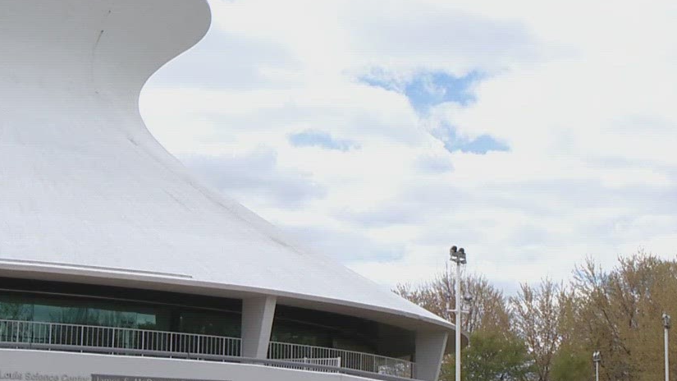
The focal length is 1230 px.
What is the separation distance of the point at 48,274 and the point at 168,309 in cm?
470

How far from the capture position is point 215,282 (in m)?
29.2

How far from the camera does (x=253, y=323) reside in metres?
31.0

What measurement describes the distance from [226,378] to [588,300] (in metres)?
32.9

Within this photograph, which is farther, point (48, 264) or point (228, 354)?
point (228, 354)

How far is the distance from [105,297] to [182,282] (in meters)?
3.35

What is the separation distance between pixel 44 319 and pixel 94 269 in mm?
3305

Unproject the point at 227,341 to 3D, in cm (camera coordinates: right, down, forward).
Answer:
(-292, 400, 3300)

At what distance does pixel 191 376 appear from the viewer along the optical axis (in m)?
27.3

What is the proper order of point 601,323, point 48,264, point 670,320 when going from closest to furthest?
point 48,264, point 670,320, point 601,323

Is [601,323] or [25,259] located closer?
[25,259]

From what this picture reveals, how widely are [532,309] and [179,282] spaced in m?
36.3

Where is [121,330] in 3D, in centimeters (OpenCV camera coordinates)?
(-540, 349, 3117)

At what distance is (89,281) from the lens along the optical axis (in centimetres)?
2922

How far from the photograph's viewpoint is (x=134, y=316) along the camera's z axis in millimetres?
31791

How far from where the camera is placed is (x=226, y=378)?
27422 millimetres

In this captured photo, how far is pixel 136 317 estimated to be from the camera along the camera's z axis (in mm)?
31820

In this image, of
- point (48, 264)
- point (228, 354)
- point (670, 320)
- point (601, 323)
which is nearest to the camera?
point (48, 264)

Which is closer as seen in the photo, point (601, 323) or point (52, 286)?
point (52, 286)

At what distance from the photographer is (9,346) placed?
26.7 meters

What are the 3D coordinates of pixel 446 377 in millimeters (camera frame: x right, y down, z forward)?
(4713, 8103, 53152)

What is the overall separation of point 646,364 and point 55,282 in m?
23.4

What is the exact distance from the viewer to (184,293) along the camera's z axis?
1253 inches
